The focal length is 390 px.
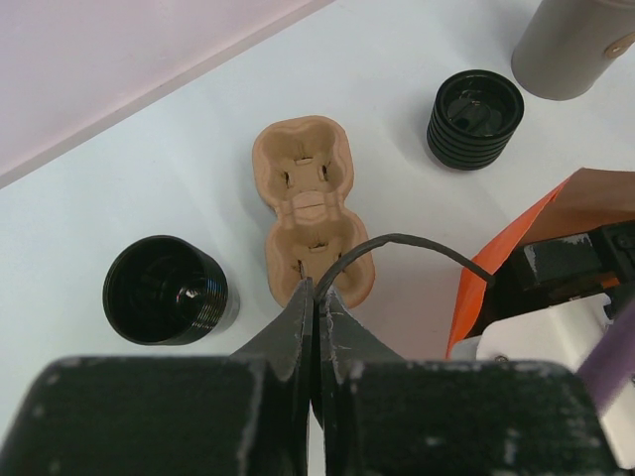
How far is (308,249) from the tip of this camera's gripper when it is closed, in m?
0.279

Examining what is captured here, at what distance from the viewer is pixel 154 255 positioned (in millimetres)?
347

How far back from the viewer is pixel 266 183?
1.349ft

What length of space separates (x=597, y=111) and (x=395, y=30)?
276 mm

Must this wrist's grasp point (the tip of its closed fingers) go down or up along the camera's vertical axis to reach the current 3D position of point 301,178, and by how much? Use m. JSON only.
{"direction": "up", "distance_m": 0.091}

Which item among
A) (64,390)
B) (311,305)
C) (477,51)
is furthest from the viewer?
(477,51)

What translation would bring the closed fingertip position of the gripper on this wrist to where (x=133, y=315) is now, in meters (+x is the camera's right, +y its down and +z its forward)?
(-0.159, 0.047, 0.182)

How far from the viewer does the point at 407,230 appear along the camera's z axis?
0.448 metres

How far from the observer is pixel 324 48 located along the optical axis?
1.734 feet

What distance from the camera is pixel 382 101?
49.7 cm

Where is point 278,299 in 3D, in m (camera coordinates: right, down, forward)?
(-0.042, 0.057, 0.379)

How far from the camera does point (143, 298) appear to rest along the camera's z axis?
0.354 metres

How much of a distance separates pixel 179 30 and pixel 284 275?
1.158 feet

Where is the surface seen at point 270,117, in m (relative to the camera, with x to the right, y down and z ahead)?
(-0.066, -0.162, 0.506)

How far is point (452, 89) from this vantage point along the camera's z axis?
413 millimetres

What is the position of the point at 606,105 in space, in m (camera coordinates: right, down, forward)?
(0.350, -0.166, 0.471)

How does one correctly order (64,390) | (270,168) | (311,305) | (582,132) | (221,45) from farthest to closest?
1. (221,45)
2. (582,132)
3. (270,168)
4. (311,305)
5. (64,390)

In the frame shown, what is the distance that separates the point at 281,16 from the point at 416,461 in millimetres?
629

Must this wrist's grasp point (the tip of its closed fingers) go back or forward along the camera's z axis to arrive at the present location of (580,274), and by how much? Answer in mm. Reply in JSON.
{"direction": "forward", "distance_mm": 51}

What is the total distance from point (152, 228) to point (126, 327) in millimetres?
192

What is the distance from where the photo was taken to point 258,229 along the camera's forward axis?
46.4 cm

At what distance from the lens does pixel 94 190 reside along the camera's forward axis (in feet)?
1.634

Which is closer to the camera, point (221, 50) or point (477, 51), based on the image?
point (477, 51)

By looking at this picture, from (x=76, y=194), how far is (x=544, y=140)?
59.1 centimetres

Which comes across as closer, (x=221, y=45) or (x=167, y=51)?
(x=167, y=51)

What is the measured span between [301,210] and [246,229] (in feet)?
0.323

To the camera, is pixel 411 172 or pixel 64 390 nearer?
pixel 64 390
